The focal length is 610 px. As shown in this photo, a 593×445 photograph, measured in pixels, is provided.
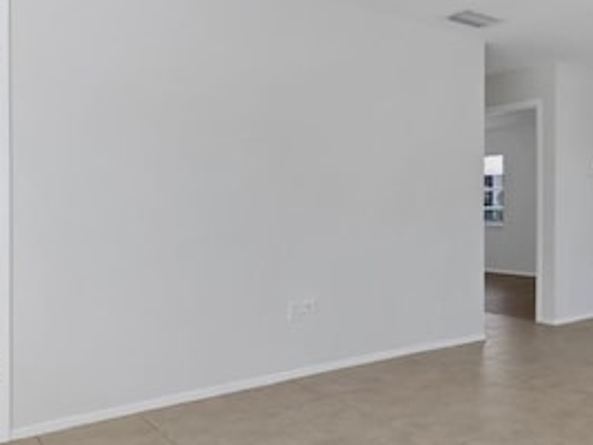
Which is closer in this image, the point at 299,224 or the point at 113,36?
the point at 113,36

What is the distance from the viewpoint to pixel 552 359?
4.43 m

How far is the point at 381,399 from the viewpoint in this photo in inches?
144

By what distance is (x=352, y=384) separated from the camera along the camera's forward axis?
399 centimetres

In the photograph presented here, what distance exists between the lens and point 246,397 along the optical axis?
149 inches

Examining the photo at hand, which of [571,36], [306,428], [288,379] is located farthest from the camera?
[571,36]

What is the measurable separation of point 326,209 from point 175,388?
1.50 m

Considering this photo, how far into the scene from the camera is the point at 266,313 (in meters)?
4.03

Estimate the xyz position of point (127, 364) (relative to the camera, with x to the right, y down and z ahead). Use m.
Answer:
(-0.91, 0.78, 3.56)

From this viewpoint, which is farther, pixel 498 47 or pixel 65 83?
pixel 498 47

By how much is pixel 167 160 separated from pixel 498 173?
7844 millimetres

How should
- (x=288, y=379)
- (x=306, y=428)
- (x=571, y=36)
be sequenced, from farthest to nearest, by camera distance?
(x=571, y=36) → (x=288, y=379) → (x=306, y=428)

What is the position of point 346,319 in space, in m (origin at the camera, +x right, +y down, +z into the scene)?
(0.38, 0.69, 4.37)

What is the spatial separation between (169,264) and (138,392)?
2.41 feet

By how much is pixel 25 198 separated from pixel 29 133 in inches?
12.7

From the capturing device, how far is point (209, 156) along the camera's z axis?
12.4 ft

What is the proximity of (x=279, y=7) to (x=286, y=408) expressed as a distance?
2511 mm

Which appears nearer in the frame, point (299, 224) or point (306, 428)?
point (306, 428)

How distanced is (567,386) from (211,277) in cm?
235

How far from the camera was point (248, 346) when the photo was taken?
3.96 m

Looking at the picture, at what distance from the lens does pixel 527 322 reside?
5.95 metres

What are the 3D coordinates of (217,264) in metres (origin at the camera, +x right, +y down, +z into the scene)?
(-0.45, 0.26, 3.84)

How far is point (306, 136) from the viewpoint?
4.17 m
